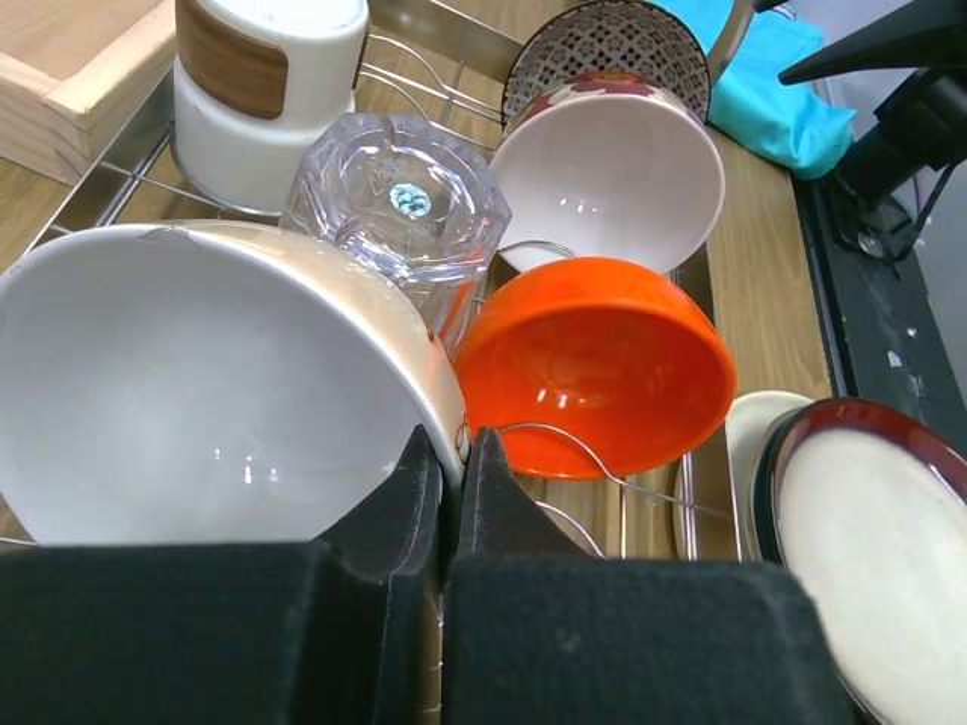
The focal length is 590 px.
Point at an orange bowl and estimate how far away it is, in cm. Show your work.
Pixel: (593, 348)
Endpoints: (470, 326), (732, 399)
Size in pixels = √((732 - 470)² + (399 - 326)²) = 272 px
Real size ≈ 9.9 cm
Depth = focal length · real size / size in pixels = 590 · 9.9 / 272 = 21.5 cm
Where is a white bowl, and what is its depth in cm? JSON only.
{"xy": [216, 381], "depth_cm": 15.6}
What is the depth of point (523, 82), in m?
0.325
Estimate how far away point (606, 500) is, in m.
0.319
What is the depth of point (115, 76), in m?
0.262
